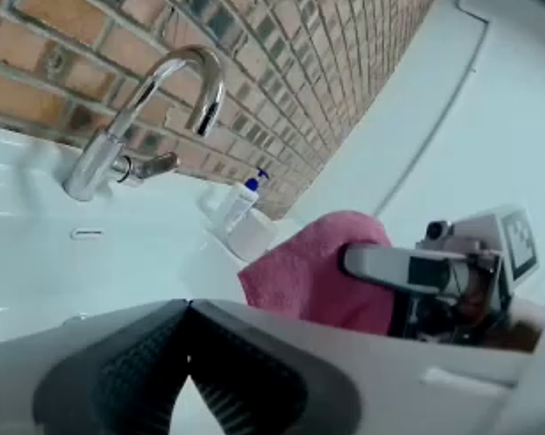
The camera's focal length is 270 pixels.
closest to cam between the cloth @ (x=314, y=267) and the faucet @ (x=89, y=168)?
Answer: cloth
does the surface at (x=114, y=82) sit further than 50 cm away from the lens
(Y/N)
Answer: N.
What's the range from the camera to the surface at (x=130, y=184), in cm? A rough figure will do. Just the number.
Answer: 42
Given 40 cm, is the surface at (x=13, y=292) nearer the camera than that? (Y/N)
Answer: Y.
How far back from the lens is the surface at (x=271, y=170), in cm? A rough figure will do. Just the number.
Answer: 101
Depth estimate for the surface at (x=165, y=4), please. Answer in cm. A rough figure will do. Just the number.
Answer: 27
